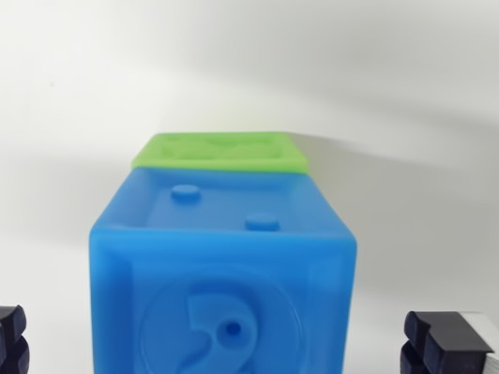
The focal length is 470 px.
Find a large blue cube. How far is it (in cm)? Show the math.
Pixel: (222, 269)
Endpoints: (92, 293), (350, 293)
Span in the image = 350 - 92 = 258 px
Real span ≈ 5.2 cm
Depth = focal length × real span / span in the image = 470 × 5.2 / 258 = 9.5 cm
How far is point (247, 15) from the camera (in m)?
0.180
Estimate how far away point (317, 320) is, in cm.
9.9
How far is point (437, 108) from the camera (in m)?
0.190
